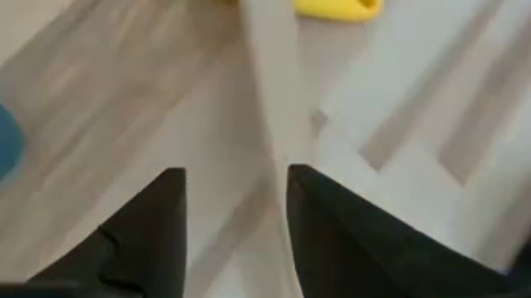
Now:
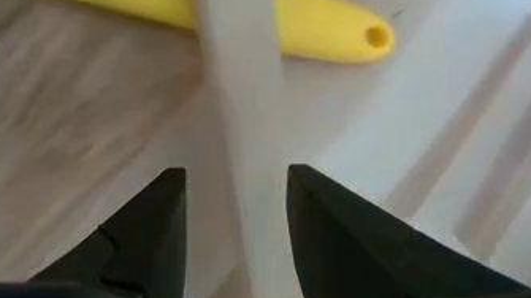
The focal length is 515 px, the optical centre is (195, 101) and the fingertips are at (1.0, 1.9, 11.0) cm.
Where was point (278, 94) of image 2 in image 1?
[294, 49]
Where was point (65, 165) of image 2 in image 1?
[145, 92]
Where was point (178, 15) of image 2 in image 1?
out of view
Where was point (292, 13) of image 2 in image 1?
out of view
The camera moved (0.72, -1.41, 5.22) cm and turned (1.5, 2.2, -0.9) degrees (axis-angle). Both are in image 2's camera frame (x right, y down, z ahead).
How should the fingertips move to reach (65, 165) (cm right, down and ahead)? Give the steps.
Same point in image 1: (145, 92)
Lens distortion: small
Corrected for the turn = (145, 92) rotated by (-1.5, -2.2, 0.9) degrees = (125, 105)
Disparity in x = 125 - 65 = 60 px
Pixels from centre = 125 - 195 = -70 px
Depth = (focal length * move right - pixels from centre * move ahead) / disparity = (515 * 0.72 - (-70) * 5.22) / 60 = (370.8 - (-365.4)) / 60 = 736.2 / 60 = 12.3 cm
Right of the camera = (x - centre x) * depth / focal length = (65 - 195) * 12.3 / 515 = -3.1 cm
Down from the camera = (y - centre y) * depth / focal length = (165 - 101) * 12.3 / 515 = 1.5 cm
Offset = (right, down, depth) - fingertips = (-3.1, 1.5, 12.3) - (1.0, 1.9, 11.0) = (-4.1, -0.4, 1.3) cm
Would the fingertips close on that exact spot? maybe
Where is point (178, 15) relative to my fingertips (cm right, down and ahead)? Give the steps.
Same point in image 1: out of view, so can't triangulate
Depth: about 11.7 cm
Right of the camera = (x - centre x) * depth / focal length = (178 - 195) * 11.7 / 515 = -0.4 cm
Down from the camera = (y - centre y) * depth / focal length = (15 - 101) * 11.7 / 515 = -2.0 cm
Offset = (right, down, depth) - fingertips = (-0.4, -2.0, 11.7) - (1.0, 1.9, 11.0) = (-1.4, -3.9, 0.7) cm
Would the fingertips close on that exact spot? no
